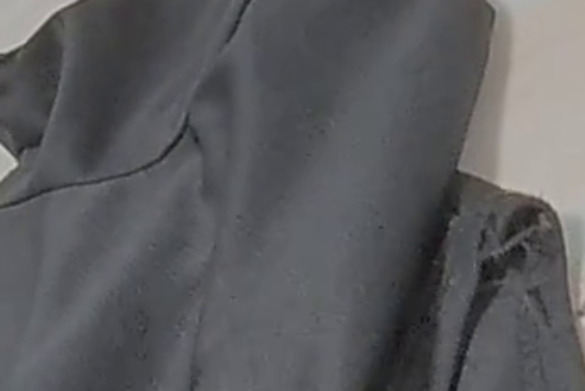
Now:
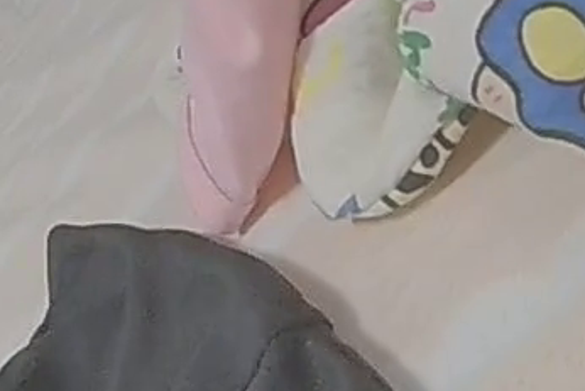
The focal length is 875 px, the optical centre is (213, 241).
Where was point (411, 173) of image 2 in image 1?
out of view
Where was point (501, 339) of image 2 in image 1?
out of view
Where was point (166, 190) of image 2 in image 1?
out of view
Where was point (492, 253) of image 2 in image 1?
out of view
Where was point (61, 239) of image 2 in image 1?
out of view
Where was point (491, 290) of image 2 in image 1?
out of view
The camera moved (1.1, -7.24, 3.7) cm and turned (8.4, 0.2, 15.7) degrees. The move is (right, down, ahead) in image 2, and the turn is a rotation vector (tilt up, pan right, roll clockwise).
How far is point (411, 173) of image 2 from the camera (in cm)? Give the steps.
Match in image 1: out of view, so can't triangulate
Estimated depth ~ 19.0 cm
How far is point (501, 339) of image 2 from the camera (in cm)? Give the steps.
Match in image 1: out of view, so can't triangulate
Estimated depth ~ 16.1 cm
